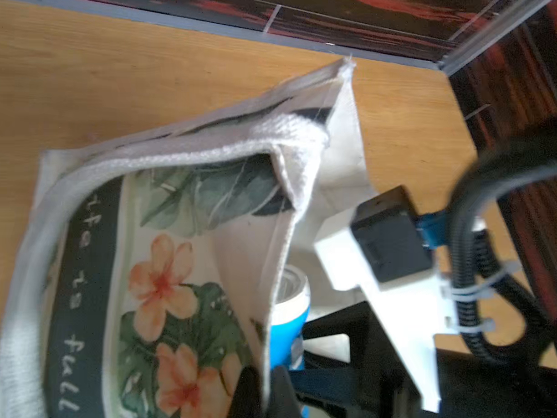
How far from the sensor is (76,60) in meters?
0.352

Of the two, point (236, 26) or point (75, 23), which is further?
point (236, 26)

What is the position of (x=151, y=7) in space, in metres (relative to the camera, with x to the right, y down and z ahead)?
(-0.183, -0.273, 0.427)

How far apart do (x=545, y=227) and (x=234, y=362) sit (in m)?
0.831

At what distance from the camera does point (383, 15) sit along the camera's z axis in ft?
1.931

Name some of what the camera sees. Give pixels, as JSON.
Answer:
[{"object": "tote bag", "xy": [169, 263]}]

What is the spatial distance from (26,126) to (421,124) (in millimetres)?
688

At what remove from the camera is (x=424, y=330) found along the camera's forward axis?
14.1cm

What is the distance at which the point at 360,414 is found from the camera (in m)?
0.156

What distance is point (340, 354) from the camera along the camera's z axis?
20.2cm

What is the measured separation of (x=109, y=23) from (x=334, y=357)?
45.0 centimetres

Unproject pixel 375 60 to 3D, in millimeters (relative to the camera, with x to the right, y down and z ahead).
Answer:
(205, -297, 670)

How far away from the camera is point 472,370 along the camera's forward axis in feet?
0.544

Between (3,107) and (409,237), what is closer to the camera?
(409,237)

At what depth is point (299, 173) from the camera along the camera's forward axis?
0.296 ft

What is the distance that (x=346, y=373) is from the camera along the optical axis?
0.579 feet

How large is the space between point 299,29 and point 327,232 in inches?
20.51

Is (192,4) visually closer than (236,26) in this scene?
Yes
